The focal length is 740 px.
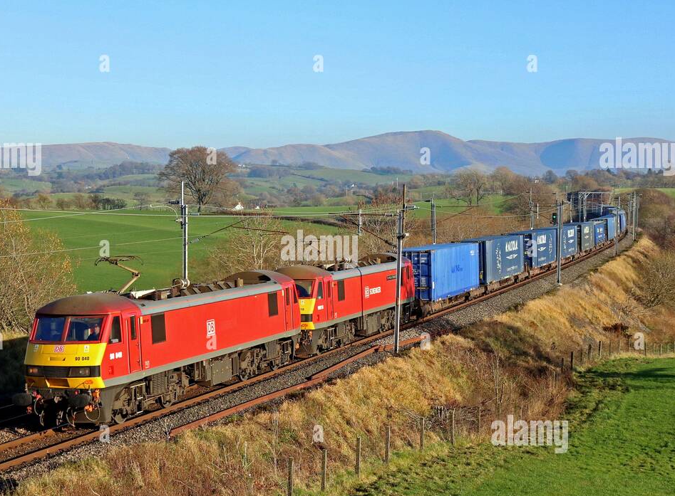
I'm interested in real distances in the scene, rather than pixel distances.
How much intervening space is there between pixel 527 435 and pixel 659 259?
41.6m

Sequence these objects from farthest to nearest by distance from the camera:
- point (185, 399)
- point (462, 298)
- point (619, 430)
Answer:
point (462, 298) > point (619, 430) > point (185, 399)

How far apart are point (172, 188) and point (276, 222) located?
22.3 metres

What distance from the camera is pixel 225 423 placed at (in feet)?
61.9

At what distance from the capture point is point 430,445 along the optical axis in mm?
22166

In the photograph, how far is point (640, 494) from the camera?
19.2 m

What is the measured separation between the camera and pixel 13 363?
25.8 metres

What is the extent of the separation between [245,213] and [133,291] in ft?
104

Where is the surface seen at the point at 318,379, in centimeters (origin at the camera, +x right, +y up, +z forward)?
(-64, -438, 2449)

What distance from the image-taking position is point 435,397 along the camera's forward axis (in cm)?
2710

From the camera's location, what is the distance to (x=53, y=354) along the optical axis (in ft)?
58.2

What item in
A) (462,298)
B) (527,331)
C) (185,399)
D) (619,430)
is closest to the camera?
(185,399)

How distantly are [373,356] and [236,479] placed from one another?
1349 cm

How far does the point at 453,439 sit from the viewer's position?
2283 centimetres

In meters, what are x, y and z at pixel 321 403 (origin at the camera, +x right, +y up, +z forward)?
(-0.48, -4.59, 21.62)

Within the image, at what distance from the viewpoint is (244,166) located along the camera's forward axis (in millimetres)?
73625

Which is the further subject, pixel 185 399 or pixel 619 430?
pixel 619 430

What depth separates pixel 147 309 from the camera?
1903 cm

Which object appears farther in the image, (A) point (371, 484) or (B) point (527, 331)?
(B) point (527, 331)

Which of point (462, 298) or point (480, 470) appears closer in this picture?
point (480, 470)

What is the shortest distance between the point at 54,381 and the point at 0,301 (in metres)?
22.3

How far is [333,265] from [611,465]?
514 inches

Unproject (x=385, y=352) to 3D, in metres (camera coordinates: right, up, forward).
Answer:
(1.93, -4.17, 29.41)
